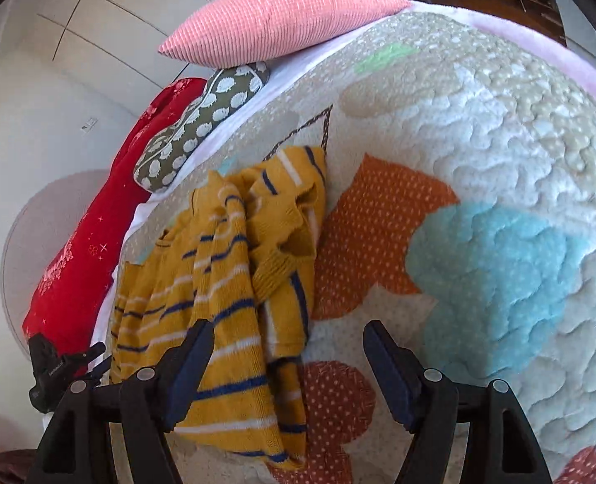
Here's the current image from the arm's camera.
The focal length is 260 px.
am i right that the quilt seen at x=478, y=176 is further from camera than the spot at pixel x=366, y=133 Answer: no
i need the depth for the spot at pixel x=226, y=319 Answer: approximately 13.1 cm
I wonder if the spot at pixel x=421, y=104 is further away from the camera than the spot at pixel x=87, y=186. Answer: no
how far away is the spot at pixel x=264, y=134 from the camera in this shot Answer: approximately 30.6 cm
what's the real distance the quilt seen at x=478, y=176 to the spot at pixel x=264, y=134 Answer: approximately 26.2 cm
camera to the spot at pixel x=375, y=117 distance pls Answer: approximately 18.0 cm
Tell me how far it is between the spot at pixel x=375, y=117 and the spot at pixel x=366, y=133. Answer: approximately 1.7 cm
